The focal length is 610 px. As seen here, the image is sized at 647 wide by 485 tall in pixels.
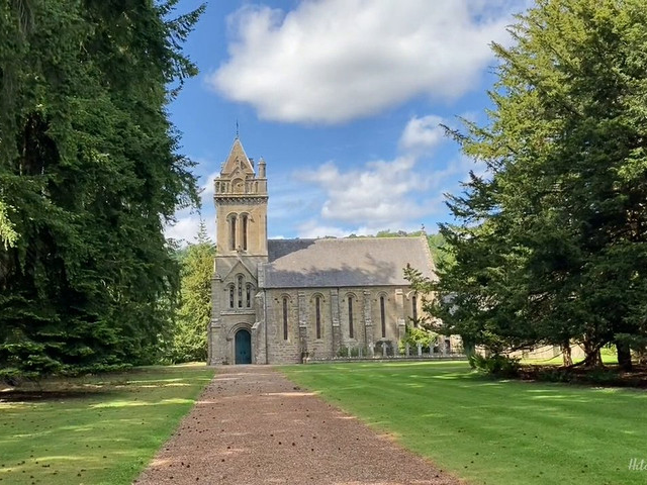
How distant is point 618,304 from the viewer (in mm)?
17683

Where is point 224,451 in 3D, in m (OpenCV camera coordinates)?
(-1.48, 3.12, 8.97)

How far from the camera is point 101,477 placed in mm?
7066

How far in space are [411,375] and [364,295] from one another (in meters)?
28.4

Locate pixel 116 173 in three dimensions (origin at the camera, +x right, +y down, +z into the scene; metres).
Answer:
(-6.27, -2.10, 17.99)

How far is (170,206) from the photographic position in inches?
910

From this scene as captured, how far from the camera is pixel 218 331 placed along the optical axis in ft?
169

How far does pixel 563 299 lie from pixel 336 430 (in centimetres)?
1128

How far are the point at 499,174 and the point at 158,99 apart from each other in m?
13.9

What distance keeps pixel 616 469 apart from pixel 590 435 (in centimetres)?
242

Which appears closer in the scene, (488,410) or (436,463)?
(436,463)

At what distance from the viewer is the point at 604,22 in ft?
65.4

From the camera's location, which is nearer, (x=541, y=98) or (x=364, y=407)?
(x=364, y=407)

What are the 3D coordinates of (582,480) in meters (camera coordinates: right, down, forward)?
(2.82, 2.60, 6.81)

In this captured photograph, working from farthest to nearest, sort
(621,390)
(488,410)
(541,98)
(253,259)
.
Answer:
1. (253,259)
2. (541,98)
3. (621,390)
4. (488,410)

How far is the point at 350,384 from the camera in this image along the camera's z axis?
69.3 ft

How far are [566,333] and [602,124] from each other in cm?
627

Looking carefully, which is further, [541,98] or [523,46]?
[523,46]

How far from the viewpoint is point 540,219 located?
65.0ft

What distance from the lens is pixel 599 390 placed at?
17.2 m

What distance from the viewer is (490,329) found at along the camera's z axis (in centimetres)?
2120

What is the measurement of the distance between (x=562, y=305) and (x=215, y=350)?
3718cm

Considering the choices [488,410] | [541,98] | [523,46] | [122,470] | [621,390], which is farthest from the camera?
[523,46]
